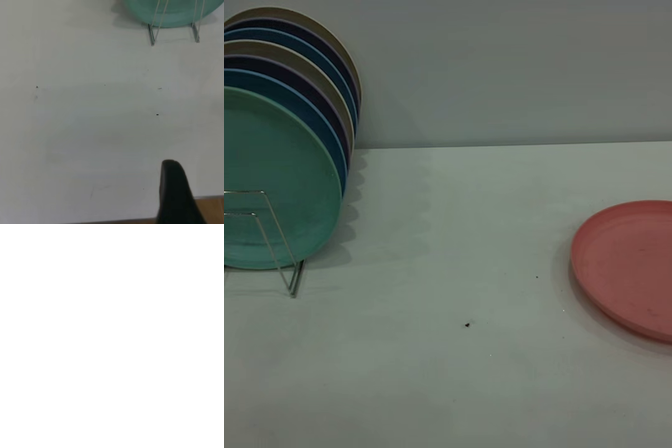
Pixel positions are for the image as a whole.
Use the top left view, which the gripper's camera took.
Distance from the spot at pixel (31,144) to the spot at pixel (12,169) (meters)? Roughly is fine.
0.05 m
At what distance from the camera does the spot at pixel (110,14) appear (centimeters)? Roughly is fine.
58 cm
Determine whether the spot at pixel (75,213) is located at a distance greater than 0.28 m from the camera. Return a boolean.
true
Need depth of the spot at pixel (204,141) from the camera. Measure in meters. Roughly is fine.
0.44 m
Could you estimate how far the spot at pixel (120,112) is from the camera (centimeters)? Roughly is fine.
47 cm
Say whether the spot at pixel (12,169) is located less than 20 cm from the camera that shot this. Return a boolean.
false
